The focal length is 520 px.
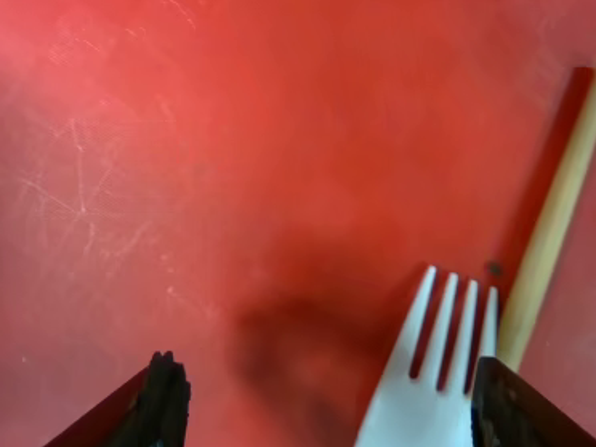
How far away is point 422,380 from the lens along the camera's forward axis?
0.364 ft

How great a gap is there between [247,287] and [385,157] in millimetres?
42

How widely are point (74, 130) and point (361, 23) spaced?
0.215 feet

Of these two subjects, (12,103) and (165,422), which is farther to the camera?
(12,103)

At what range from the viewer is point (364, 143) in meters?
0.112

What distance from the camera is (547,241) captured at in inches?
4.44

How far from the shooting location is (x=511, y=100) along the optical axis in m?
0.110

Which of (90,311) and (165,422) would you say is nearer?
(165,422)

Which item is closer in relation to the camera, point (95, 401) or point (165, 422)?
point (165, 422)

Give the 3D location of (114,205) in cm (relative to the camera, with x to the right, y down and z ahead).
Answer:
(-4.0, -0.4, 11.6)

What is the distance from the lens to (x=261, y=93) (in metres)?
0.111

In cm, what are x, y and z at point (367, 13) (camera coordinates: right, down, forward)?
(1.5, -4.5, 10.9)

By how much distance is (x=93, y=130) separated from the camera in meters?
0.114

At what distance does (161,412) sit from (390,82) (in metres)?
0.078

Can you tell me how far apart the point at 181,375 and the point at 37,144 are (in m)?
0.059

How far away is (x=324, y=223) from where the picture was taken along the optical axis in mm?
115

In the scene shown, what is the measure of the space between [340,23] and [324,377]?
0.079 meters

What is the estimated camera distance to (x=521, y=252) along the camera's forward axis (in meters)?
0.115

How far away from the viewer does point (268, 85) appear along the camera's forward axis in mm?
111

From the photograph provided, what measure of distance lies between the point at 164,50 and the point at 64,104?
0.080ft

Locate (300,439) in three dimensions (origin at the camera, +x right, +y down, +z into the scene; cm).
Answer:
(0.1, 5.0, 12.2)
